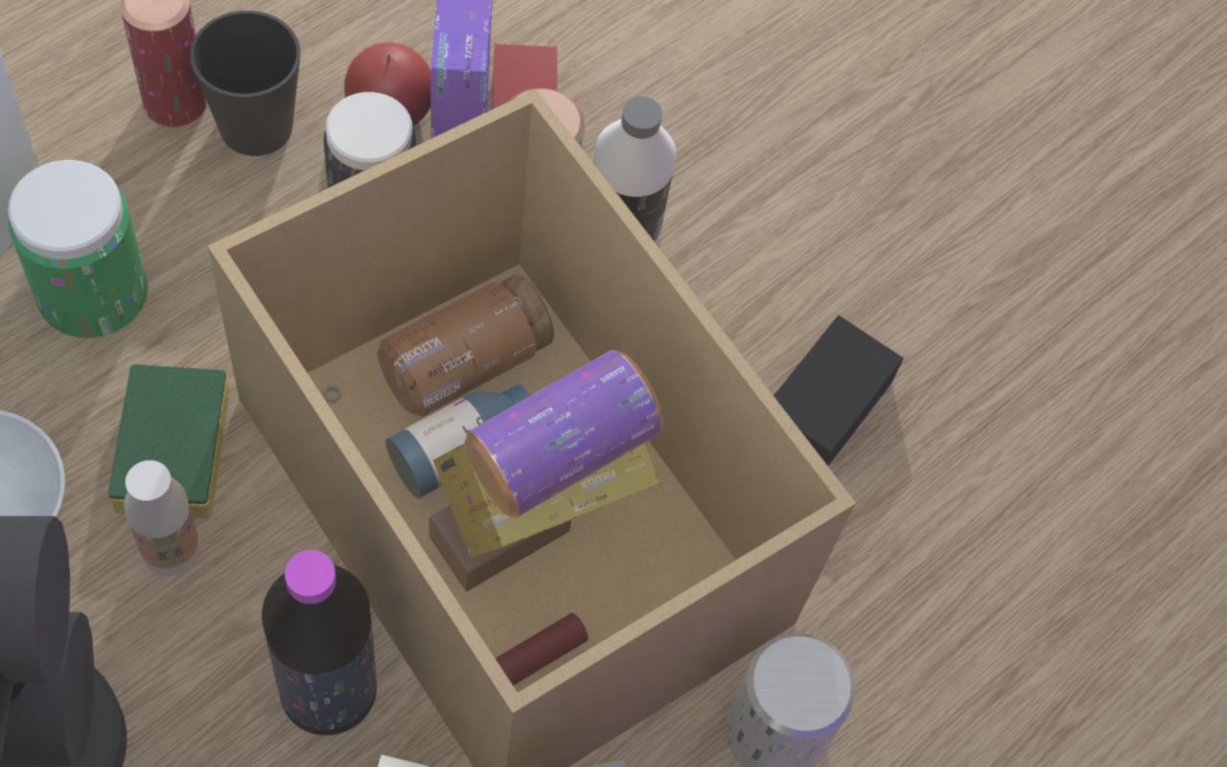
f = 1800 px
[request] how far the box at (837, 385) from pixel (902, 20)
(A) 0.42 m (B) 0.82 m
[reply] (A) 0.42 m
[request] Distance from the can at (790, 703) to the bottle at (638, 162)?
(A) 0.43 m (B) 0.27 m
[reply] (A) 0.43 m
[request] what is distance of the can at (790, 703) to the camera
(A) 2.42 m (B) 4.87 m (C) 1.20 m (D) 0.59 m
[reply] (C) 1.20 m
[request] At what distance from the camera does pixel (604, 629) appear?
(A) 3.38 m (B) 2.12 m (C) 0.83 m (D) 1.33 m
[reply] (D) 1.33 m
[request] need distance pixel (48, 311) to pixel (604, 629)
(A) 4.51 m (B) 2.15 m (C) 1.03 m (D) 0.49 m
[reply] (D) 0.49 m
